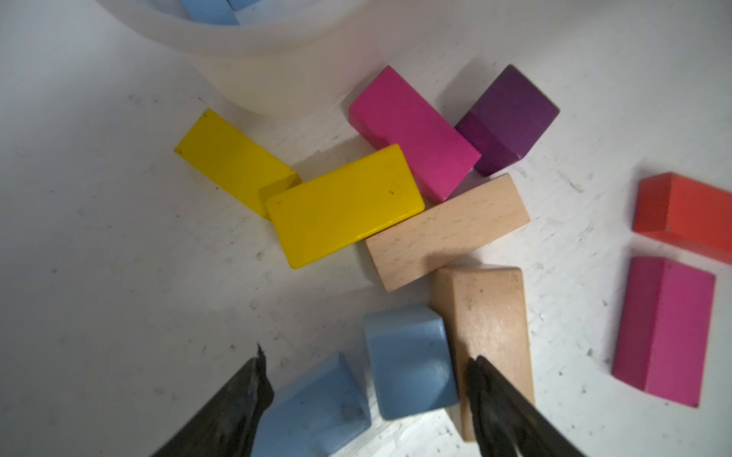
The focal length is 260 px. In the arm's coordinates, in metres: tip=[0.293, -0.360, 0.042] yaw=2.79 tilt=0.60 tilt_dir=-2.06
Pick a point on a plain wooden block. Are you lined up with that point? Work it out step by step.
Plain wooden block: at (456, 227)
Spot straight below the gripper: (364, 367)
Gap right in the image ≈ 0.043 m
Gap up in the image ≈ 0.051 m
Image right, in the arm's axes = (cos(yaw), sin(yaw)) = (cos(2.79), sin(2.79)) = (-0.939, 0.344)
Image up, in the arm's axes = (-sin(yaw), cos(yaw)) = (-0.344, -0.939)
Move = gap right × image right + gap up × image up = 0.043 × (-0.939, 0.344) + 0.051 × (-0.344, -0.939) = (-0.058, -0.033) m
New position = tip + move = (0.293, -0.360) + (-0.058, -0.033) = (0.235, -0.393) m
Distance to move = √((-0.058)² + (-0.033)²) = 0.067 m
Lined up (within 0.02 m)? 0.067 ≥ 0.02, so no
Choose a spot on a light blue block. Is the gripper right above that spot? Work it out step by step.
Light blue block: at (415, 387)
Spot straight below the gripper: (364, 367)
Gap right in the image ≈ 0.019 m
Gap up in the image ≈ -0.007 m
Image right, in the arm's axes = (cos(yaw), sin(yaw)) = (cos(2.79), sin(2.79)) = (-0.939, 0.344)
Image up, in the arm's axes = (-sin(yaw), cos(yaw)) = (-0.344, -0.939)
Move = gap right × image right + gap up × image up = 0.019 × (-0.939, 0.344) + (-0.007) × (-0.344, -0.939) = (-0.015, 0.013) m
New position = tip + move = (0.293, -0.360) + (-0.015, 0.013) = (0.278, -0.347) m
Distance to move = √((-0.015)² + 0.013²) = 0.01985 m
Lined up (within 0.02 m)? 0.01985 < 0.02, so yes
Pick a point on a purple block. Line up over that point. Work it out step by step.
Purple block: at (504, 124)
Spot straight below the gripper: (364, 367)
Gap right in the image ≈ 0.059 m
Gap up in the image ≈ 0.090 m
Image right, in the arm's axes = (cos(yaw), sin(yaw)) = (cos(2.79), sin(2.79)) = (-0.939, 0.344)
Image up, in the arm's axes = (-sin(yaw), cos(yaw)) = (-0.344, -0.939)
Move = gap right × image right + gap up × image up = 0.059 × (-0.939, 0.344) + 0.090 × (-0.344, -0.939) = (-0.086, -0.064) m
New position = tip + move = (0.293, -0.360) + (-0.086, -0.064) = (0.207, -0.424) m
Distance to move = √((-0.086)² + (-0.064)²) = 0.107 m
Lined up before moving (within 0.02 m)? 0.107 ≥ 0.02, so no
